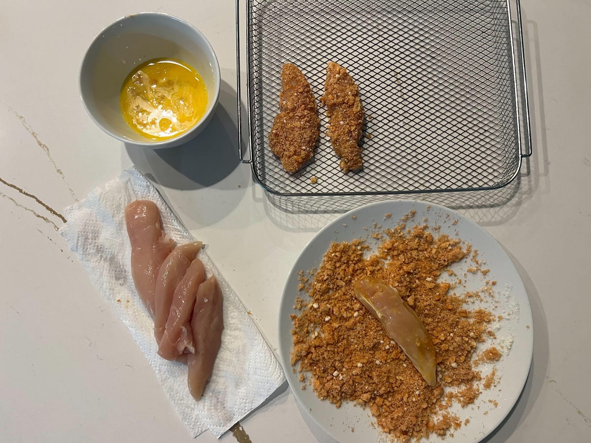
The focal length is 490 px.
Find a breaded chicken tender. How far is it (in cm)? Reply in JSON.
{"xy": [344, 115], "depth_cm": 51.0}
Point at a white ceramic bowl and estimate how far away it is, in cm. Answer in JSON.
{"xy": [134, 52], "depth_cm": 49.7}
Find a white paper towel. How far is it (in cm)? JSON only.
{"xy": [116, 286], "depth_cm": 52.7}
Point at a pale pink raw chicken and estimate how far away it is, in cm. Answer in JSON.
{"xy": [206, 335], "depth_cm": 50.0}
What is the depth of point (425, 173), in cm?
52.0
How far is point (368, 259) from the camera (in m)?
0.51
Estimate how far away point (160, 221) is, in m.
0.53
